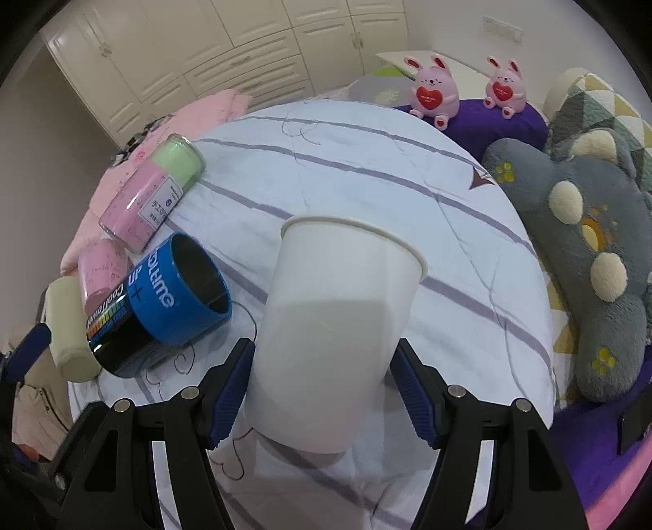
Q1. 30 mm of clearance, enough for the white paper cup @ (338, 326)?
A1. no

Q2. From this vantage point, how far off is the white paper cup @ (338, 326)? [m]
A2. 0.084 m

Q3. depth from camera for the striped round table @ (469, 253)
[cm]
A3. 14.1 cm

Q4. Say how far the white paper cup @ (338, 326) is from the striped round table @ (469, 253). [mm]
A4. 110 mm

